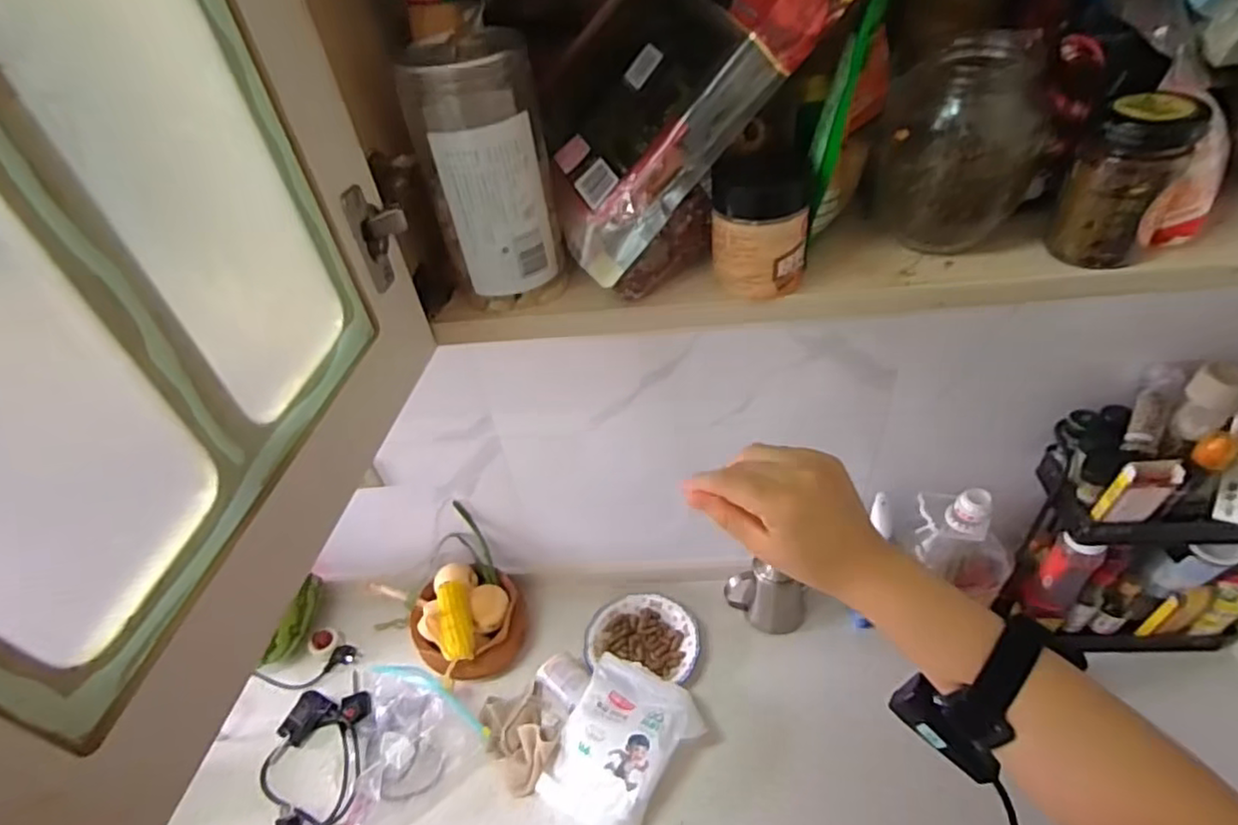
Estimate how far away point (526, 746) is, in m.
0.972
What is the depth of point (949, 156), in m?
0.393
